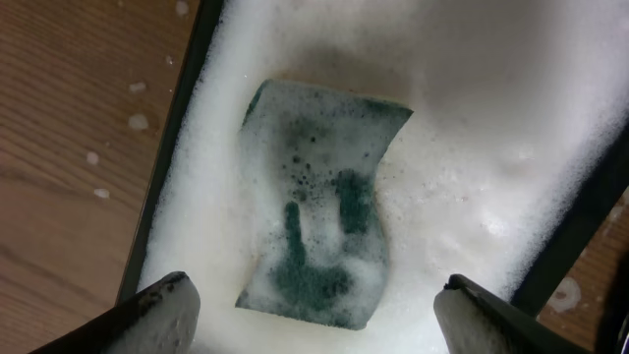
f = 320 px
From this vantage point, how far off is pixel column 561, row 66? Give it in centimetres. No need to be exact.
15 centimetres
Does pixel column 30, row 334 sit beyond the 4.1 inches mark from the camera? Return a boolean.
True
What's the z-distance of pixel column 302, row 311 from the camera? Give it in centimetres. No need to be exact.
18 centimetres
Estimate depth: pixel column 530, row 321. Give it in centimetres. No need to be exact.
7 centimetres
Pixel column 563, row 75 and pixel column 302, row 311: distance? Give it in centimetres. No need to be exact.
18 centimetres
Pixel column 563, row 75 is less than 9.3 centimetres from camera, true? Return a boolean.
False
